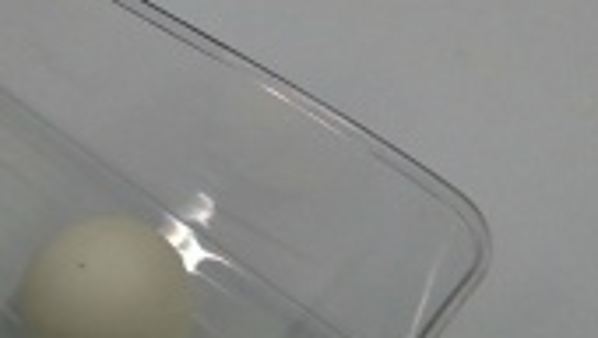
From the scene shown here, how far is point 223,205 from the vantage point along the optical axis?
226 mm

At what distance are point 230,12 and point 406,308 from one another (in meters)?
0.12

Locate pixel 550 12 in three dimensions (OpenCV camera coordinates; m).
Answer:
(0.085, -0.054, 0.278)

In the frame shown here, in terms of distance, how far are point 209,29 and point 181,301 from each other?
0.380 ft

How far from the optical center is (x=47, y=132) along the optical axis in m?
0.24

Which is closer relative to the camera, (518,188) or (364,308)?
(364,308)

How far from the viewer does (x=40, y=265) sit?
0.574 ft

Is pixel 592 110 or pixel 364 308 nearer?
pixel 364 308

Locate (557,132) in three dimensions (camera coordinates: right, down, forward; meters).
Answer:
(0.078, -0.011, 0.249)

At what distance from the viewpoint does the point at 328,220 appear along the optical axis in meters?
0.23

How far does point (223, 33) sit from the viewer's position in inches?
10.48

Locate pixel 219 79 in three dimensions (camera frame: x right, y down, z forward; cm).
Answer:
(-2.7, -3.0, 25.4)

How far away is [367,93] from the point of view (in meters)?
0.25

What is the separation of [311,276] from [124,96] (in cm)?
8.7

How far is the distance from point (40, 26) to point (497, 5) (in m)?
0.16

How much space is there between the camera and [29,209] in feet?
0.72

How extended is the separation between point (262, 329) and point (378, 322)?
1.21 inches

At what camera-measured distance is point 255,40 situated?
0.27 meters

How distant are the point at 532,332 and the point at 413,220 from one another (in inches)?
1.69

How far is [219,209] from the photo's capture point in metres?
0.23
